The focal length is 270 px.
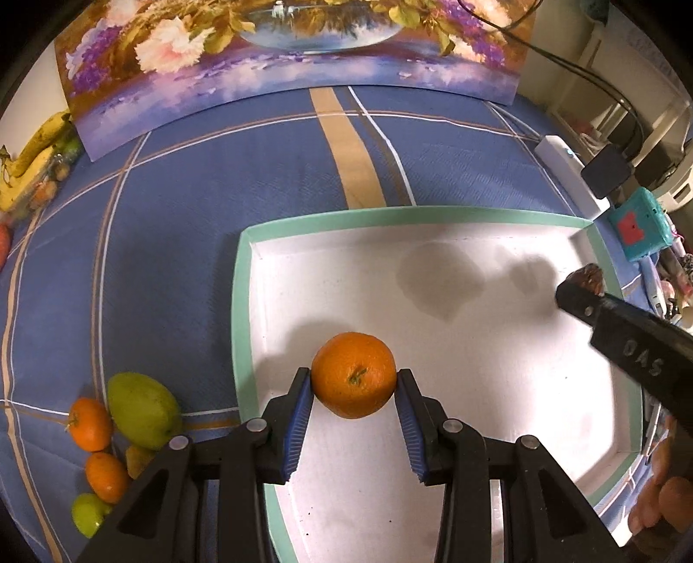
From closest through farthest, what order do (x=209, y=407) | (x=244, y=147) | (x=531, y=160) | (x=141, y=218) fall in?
(x=209, y=407), (x=141, y=218), (x=244, y=147), (x=531, y=160)

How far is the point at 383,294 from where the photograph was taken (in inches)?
5.75

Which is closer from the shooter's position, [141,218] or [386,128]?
[141,218]

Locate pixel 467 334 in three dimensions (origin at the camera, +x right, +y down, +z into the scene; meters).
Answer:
(0.069, 0.017, 0.144)

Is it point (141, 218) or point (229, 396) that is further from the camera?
point (141, 218)

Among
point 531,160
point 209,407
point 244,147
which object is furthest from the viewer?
point 531,160

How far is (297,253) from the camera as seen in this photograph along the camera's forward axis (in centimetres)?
14.6

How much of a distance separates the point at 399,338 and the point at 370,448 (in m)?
0.060

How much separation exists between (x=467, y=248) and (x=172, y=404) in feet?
0.643

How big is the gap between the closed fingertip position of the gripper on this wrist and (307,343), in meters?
0.026

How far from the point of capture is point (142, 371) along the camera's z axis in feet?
0.394

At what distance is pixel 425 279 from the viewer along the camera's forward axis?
0.151 m

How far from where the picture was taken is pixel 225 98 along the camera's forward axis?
0.194 metres

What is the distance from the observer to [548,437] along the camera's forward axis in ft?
0.416

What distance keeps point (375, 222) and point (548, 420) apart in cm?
17.3

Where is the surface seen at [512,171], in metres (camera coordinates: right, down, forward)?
(0.157, -0.129, 0.199)

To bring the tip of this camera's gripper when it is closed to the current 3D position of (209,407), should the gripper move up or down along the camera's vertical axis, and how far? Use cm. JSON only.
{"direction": "down", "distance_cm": 2.0}

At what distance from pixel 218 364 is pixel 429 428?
4.33 inches

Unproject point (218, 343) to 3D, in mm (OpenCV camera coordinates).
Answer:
(-72, 21, 131)

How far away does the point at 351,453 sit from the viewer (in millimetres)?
119

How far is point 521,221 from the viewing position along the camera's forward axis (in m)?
0.155

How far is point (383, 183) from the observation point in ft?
0.542

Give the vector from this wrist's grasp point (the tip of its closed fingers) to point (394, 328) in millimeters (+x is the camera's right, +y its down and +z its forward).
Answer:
(24, -22, 11)

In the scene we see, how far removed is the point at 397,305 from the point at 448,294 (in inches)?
1.32

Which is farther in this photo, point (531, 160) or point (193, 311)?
point (531, 160)

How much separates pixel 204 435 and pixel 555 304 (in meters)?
0.248

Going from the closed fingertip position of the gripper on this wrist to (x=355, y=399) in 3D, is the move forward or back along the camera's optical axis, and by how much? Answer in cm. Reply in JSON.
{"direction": "back", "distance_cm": 3.3}
